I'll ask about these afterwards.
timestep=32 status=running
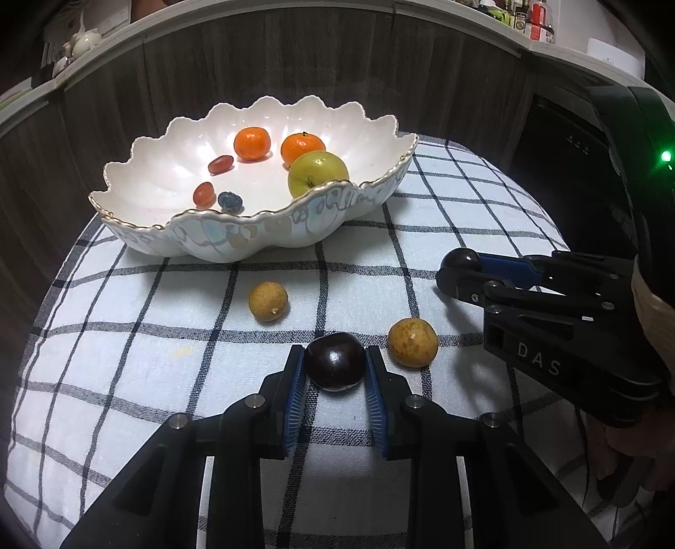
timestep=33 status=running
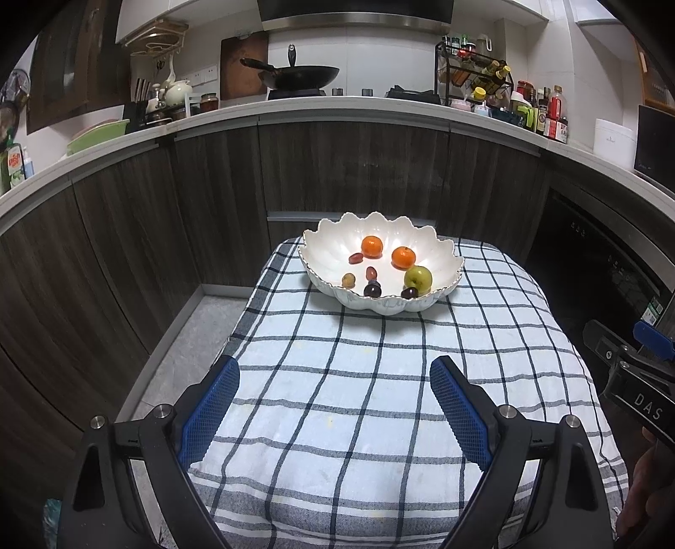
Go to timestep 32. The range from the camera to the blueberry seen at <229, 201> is 18.7 cm.
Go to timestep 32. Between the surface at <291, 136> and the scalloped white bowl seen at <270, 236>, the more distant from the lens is the surface at <291, 136>.
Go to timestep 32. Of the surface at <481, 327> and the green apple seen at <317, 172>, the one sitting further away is the green apple seen at <317, 172>.
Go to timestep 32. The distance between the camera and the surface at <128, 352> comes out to 12.3 cm.
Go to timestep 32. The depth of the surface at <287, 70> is 42.4 cm.
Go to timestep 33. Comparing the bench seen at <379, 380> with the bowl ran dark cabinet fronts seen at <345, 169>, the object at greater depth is the bowl ran dark cabinet fronts.
